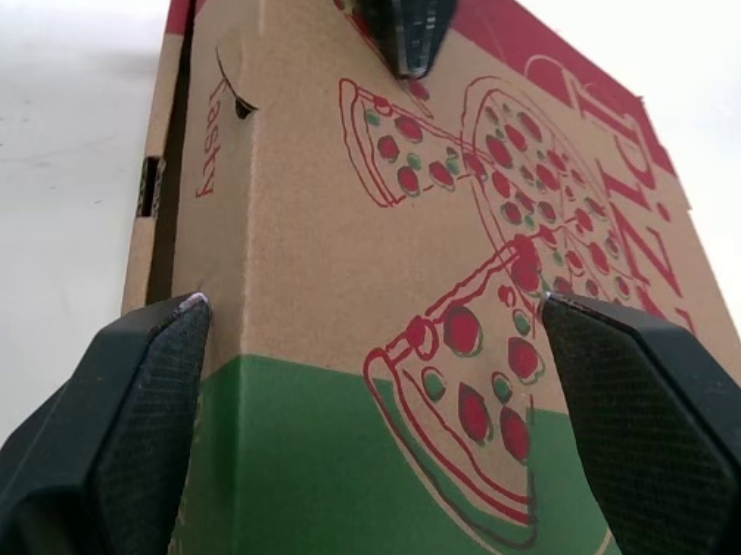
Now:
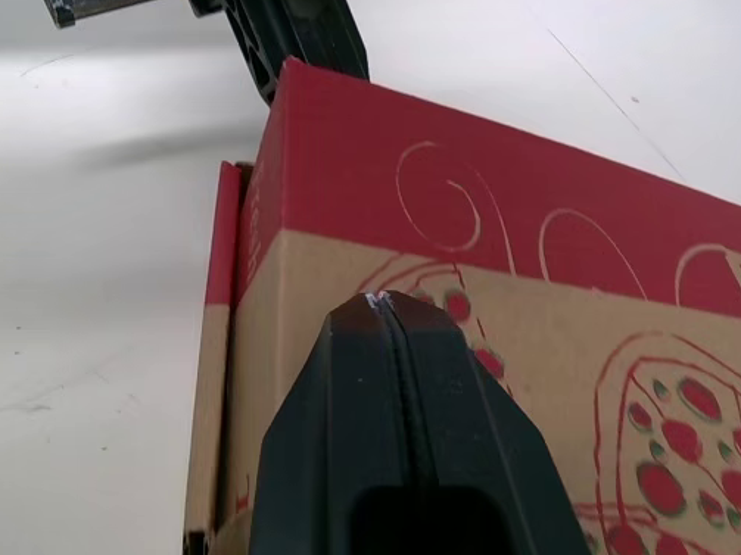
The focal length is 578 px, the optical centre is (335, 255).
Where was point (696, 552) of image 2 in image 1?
[514, 188]
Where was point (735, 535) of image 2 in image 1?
[539, 192]
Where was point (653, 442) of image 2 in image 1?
[498, 130]
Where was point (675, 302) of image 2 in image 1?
[523, 74]
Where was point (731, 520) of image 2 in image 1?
[538, 185]
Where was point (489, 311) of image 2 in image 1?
hidden
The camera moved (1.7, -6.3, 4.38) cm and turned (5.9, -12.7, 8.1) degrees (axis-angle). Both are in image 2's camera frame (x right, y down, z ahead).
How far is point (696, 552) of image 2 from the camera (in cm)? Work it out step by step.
Match in image 1: (514, 188)
Lens distortion: small
With the camera's turn undone = (514, 188) rotated by (-5.9, 12.7, -8.1) degrees = (656, 208)
Disparity in y = 208 - 552 = -344 px
Pixels from centre = 208 - 255 = -47 px
Depth = (focal length * move down - pixels from centre * move ahead) / disparity = (578 * (-6.3) - (-47) * 4.38) / (-344) = (-3641.4 - (-205.86)) / (-344) = -3435.54 / (-344) = 10.0 cm
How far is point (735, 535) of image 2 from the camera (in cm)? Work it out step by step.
Match in image 1: (539, 192)
Lens distortion: small
With the camera's turn undone = (539, 192) rotated by (-5.9, 12.7, -8.1) degrees = (687, 208)
Disparity in y = 208 - 535 = -327 px
Pixels from centre = 208 - 255 = -47 px
Depth = (focal length * move down - pixels from centre * move ahead) / disparity = (578 * (-6.3) - (-47) * 4.38) / (-327) = (-3641.4 - (-205.86)) / (-327) = -3435.54 / (-327) = 10.5 cm
